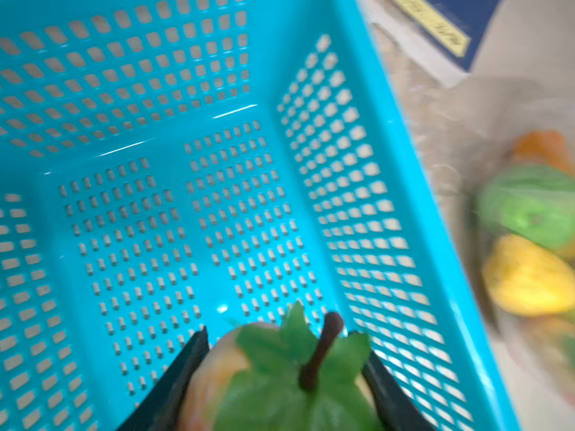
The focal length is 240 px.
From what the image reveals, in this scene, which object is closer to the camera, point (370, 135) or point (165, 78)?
point (370, 135)

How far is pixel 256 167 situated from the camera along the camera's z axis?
210 mm

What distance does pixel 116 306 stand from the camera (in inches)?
7.25

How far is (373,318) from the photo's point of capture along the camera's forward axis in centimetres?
18.6

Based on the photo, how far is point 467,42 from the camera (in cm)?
24.9

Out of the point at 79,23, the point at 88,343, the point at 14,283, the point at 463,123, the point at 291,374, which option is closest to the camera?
the point at 291,374

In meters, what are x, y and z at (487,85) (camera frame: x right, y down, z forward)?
(0.220, -0.134, 0.271)

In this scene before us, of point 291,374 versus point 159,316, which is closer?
point 291,374

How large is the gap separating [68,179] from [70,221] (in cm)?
3.1

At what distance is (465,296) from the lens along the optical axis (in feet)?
0.409

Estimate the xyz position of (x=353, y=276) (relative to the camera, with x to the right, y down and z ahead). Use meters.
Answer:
(0.051, 0.044, 0.190)

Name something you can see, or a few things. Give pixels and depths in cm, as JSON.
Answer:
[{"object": "red apple", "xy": [215, 372], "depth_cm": 6.6}]

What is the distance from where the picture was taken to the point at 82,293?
0.178 metres

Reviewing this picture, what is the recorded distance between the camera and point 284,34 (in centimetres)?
15.1

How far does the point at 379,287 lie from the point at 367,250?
2.7 cm

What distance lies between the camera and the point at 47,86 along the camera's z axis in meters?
0.128

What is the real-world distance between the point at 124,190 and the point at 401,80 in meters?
0.279

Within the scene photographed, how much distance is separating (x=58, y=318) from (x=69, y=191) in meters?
0.086
